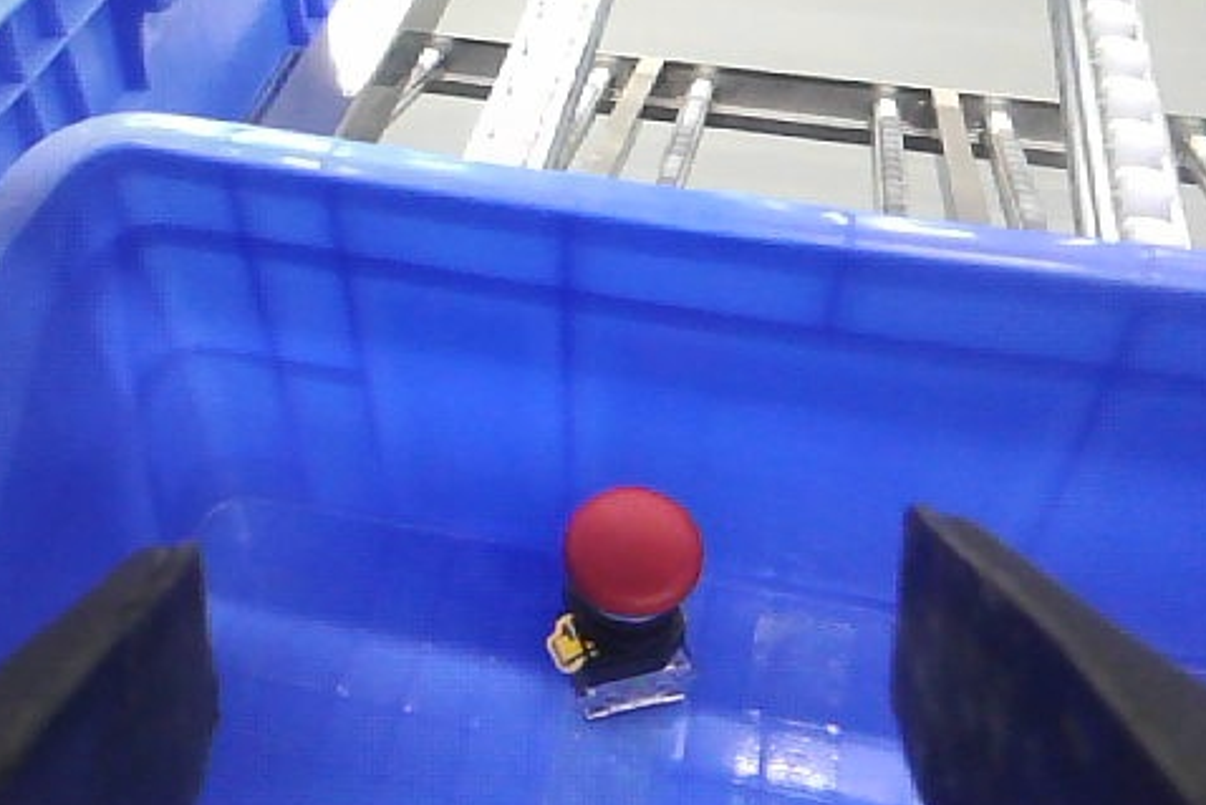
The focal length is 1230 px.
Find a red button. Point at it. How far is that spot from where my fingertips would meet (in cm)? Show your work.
Where the fingertips would meet: at (551, 621), depth ≈ 11.7 cm
Red button: at (632, 548), depth ≈ 33.1 cm
Ahead = object depth - fingertip depth = 33.1 - 11.7 = 21.4 cm
Right of the fingertips ≈ 2.3 cm
Down from the fingertips ≈ 3.9 cm
Total distance = √(ahead² + right² + down²) = √(21.4² + 2.3² + 3.9²) = 21.9 cm
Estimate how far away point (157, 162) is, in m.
0.33
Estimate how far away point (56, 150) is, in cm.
32.5
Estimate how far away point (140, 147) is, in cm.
32.8
